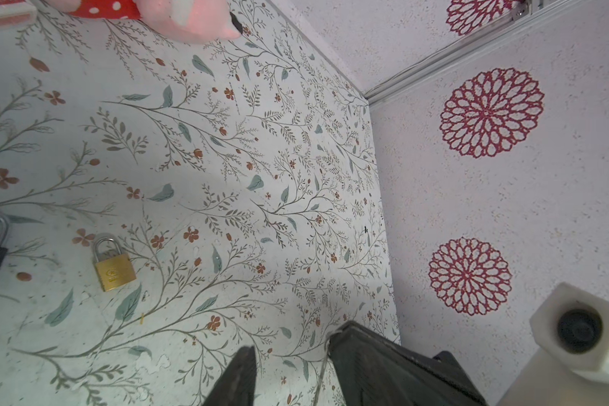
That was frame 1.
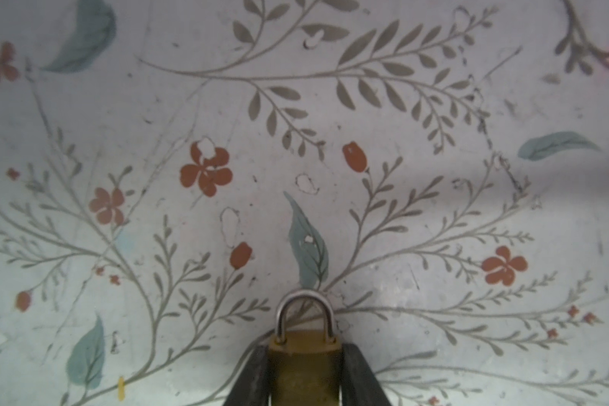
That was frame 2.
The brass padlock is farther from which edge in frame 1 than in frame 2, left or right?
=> right
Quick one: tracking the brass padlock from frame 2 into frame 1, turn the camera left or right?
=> left
